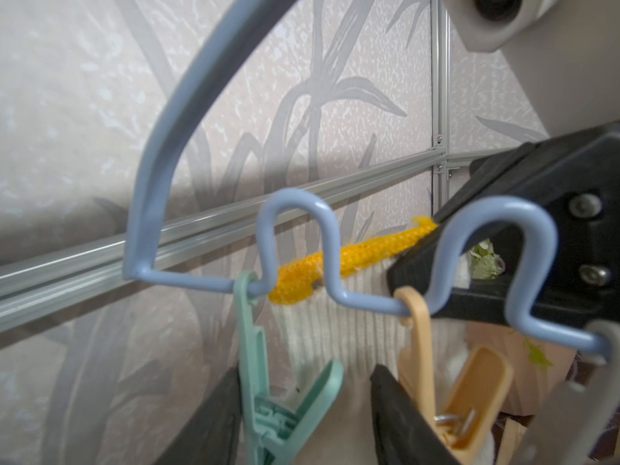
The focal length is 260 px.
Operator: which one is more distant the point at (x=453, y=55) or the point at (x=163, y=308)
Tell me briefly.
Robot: The point at (x=453, y=55) lies farther out.
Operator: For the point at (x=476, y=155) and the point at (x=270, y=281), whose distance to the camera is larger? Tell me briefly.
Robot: The point at (x=476, y=155) is farther.
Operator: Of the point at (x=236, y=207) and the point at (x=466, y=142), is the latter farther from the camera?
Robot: yes
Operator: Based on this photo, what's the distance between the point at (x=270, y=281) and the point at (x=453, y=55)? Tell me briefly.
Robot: Just about 0.75 meters.
